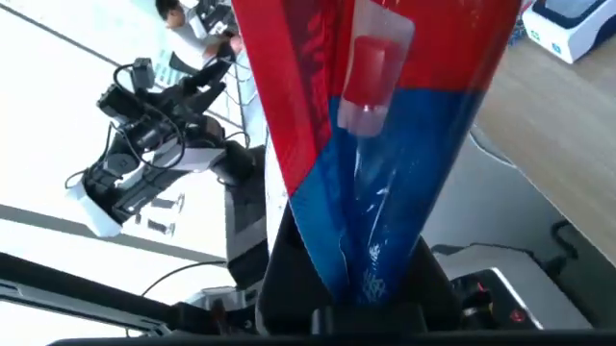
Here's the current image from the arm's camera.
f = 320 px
depth of the spot at pixel (556,289) 34.1in or so.
What's farther from the viewpoint: the spot at pixel (189,124) or the spot at pixel (234,93)? The spot at pixel (234,93) is deeper.
Can you estimate how far the spot at pixel (518,38) is from the spot at pixel (586,196)? The distance is about 11.0in.
Now determine: the spot at pixel (586,196) or the spot at pixel (486,186), which is farther from the camera? Farther: the spot at pixel (486,186)
What's the straight distance from the spot at pixel (189,124) over to the spot at pixel (234,93)? approx 131.7in
